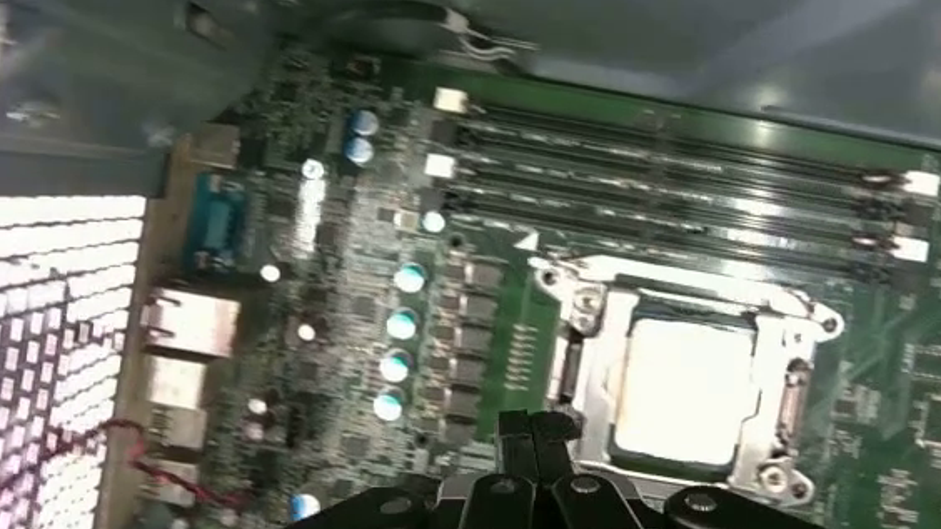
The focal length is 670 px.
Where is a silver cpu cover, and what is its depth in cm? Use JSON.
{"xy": [684, 364], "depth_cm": 21.0}
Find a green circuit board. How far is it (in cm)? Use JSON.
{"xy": [544, 171], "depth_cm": 21.6}
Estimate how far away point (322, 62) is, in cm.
21.7
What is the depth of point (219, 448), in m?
0.216
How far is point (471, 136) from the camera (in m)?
0.206
